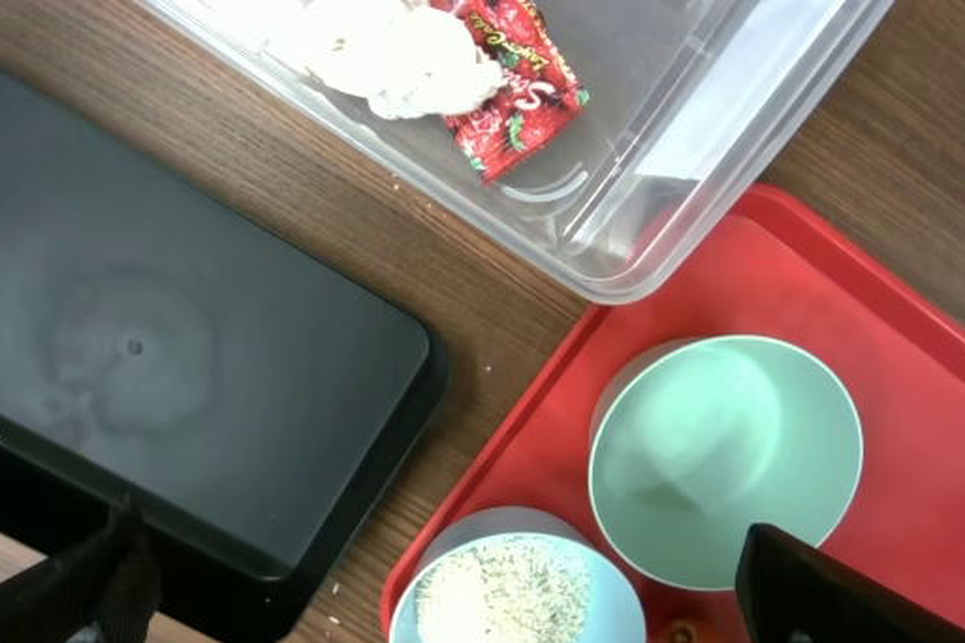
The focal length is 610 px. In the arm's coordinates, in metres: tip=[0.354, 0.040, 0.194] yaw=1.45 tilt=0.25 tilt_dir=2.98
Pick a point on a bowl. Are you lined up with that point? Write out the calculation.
Bowl: at (728, 439)
Where the gripper would land: (440, 323)
Offset right in the image ≈ 0.148 m
Offset up in the image ≈ -0.058 m
Image right, in the arm's axes = (cos(yaw), sin(yaw)) = (cos(1.45), sin(1.45)) = (0.121, 0.993)
Image up, in the arm's axes = (-sin(yaw), cos(yaw)) = (-0.993, 0.121)
Move = offset right * image right + offset up * image up = 0.148 * (0.121, 0.993) + (-0.058) * (-0.993, 0.121) = (0.076, 0.140) m
New position = tip + move = (0.354, 0.040) + (0.076, 0.140) = (0.430, 0.180) m
Length of the move = sqrt(0.076^2 + 0.140^2) = 0.159 m
Lined up (within 0.02 m)? 0.159 >= 0.02, so no
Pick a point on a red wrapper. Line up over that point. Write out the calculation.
Red wrapper: at (527, 113)
Where the gripper would land: (440, 323)
Offset right in the image ≈ 0.035 m
Offset up in the image ≈ 0.094 m
Image right, in the arm's axes = (cos(yaw), sin(yaw)) = (cos(1.45), sin(1.45)) = (0.121, 0.993)
Image up, in the arm's axes = (-sin(yaw), cos(yaw)) = (-0.993, 0.121)
Move = offset right * image right + offset up * image up = 0.035 * (0.121, 0.993) + 0.094 * (-0.993, 0.121) = (-0.089, 0.046) m
New position = tip + move = (0.354, 0.040) + (-0.089, 0.046) = (0.265, 0.086) m
Length of the move = sqrt((-0.089)^2 + 0.046^2) = 0.100 m
Lined up before the move (within 0.02 m)? 0.100 >= 0.02, so no
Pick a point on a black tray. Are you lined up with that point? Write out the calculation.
Black tray: at (110, 350)
Where the gripper would land: (440, 323)
Offset right in the image ≈ -0.160 m
Offset up in the image ≈ -0.014 m
Image right, in the arm's axes = (cos(yaw), sin(yaw)) = (cos(1.45), sin(1.45)) = (0.121, 0.993)
Image up, in the arm's axes = (-sin(yaw), cos(yaw)) = (-0.993, 0.121)
Move = offset right * image right + offset up * image up = -0.160 * (0.121, 0.993) + (-0.014) * (-0.993, 0.121) = (-0.005, -0.161) m
New position = tip + move = (0.354, 0.040) + (-0.005, -0.161) = (0.349, -0.121) m
Length of the move = sqrt((-0.005)^2 + (-0.161)^2) = 0.161 m
Lined up (within 0.02 m)? 0.161 >= 0.02, so no
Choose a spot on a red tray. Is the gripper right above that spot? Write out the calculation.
Red tray: at (941, 534)
Where the gripper would land: (440, 323)
Offset right in the image ≈ 0.272 m
Offset up in the image ≈ -0.112 m
Image right, in the arm's axes = (cos(yaw), sin(yaw)) = (cos(1.45), sin(1.45)) = (0.121, 0.993)
Image up, in the arm's axes = (-sin(yaw), cos(yaw)) = (-0.993, 0.121)
Move = offset right * image right + offset up * image up = 0.272 * (0.121, 0.993) + (-0.112) * (-0.993, 0.121) = (0.144, 0.257) m
New position = tip + move = (0.354, 0.040) + (0.144, 0.257) = (0.498, 0.297) m
Length of the move = sqrt(0.144^2 + 0.257^2) = 0.295 m
Lined up (within 0.02 m)? 0.295 >= 0.02, so no
